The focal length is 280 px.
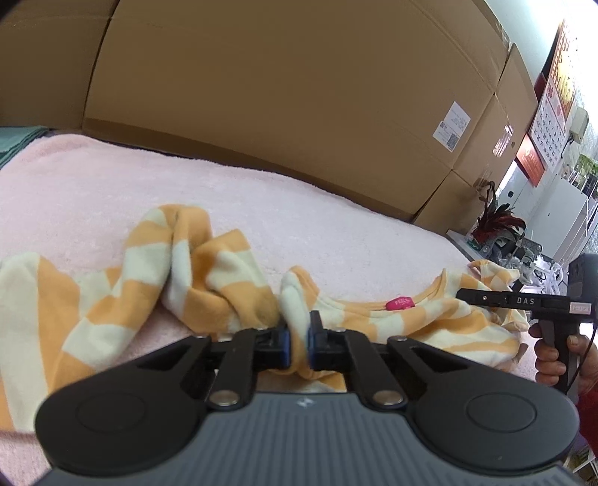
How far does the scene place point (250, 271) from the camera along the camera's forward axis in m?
0.158

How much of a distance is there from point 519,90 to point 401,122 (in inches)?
16.67

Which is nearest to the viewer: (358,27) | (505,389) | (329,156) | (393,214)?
(505,389)

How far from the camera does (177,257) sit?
143 millimetres

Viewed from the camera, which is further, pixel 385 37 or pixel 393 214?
pixel 393 214

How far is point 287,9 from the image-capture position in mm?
263

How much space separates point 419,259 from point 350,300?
0.724 feet

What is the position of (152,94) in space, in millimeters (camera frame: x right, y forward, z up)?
(-202, 283, 199)

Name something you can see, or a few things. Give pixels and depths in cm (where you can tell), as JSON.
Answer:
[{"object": "plant", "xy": [497, 221], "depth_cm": 61.6}, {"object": "wall calendar", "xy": [553, 123]}, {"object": "pink towel", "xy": [112, 180], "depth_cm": 21.6}]

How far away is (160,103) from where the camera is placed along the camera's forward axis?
296 mm

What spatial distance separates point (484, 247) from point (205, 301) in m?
0.751

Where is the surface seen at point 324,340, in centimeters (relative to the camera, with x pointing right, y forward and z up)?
(0.6, 10.3, -3.6)

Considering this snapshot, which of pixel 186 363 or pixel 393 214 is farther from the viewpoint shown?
pixel 393 214

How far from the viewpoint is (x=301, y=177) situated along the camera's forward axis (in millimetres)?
449

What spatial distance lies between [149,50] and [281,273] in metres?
0.320

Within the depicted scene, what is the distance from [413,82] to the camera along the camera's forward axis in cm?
38.2

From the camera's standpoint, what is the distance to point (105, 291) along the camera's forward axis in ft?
0.403

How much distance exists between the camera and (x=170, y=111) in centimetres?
30.9
